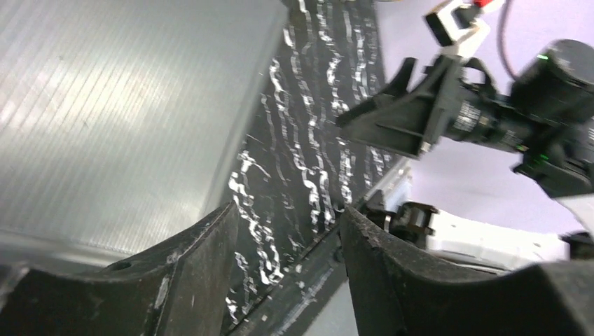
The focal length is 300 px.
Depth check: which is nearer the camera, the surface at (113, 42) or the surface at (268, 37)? The surface at (113, 42)
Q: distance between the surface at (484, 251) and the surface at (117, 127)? 22.2 inches
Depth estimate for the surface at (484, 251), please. 19.9 inches
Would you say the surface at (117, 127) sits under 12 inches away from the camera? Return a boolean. True
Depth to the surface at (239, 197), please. 15.8 inches
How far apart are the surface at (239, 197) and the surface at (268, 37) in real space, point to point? 7.9 inches
